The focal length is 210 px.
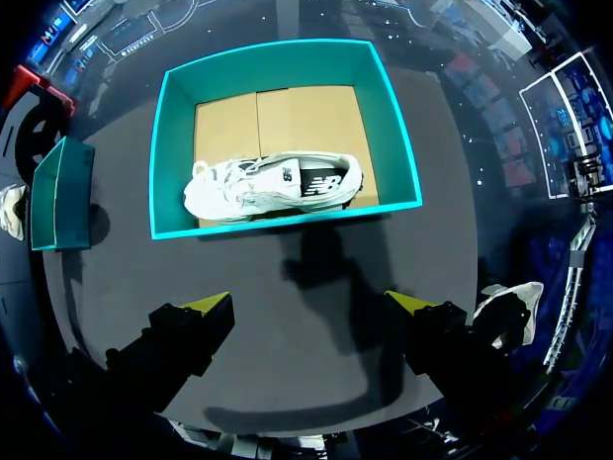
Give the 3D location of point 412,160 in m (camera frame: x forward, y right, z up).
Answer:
(0.245, 0.143, 0.092)

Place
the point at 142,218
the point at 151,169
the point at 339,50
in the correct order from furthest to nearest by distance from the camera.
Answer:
the point at 142,218 > the point at 339,50 > the point at 151,169

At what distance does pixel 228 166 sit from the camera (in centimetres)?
29.6

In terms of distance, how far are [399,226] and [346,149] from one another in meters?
0.182

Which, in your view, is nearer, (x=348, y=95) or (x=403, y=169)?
(x=403, y=169)

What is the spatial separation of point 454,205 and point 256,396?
2.121ft

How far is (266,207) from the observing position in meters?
0.290

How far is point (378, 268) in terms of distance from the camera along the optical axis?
0.386 m

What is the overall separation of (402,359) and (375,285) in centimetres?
22.1

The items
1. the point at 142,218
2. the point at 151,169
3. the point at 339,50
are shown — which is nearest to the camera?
the point at 151,169

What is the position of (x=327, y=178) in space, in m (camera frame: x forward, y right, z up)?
(0.327, 0.034, 0.082)

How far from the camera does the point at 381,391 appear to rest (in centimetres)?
38.8

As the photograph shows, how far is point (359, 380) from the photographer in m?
0.386

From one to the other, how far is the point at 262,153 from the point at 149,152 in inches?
11.36

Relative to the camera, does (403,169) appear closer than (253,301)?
Yes

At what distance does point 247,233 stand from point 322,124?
0.257 metres

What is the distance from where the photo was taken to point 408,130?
1.273 ft

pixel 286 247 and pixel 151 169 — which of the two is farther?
pixel 286 247

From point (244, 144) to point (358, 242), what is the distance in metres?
0.287

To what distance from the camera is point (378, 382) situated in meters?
0.387

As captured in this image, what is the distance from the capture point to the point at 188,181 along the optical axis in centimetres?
34.5

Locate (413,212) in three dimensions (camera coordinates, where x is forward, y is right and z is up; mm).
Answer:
(388, 219, 35)

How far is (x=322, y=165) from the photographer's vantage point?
31.8cm
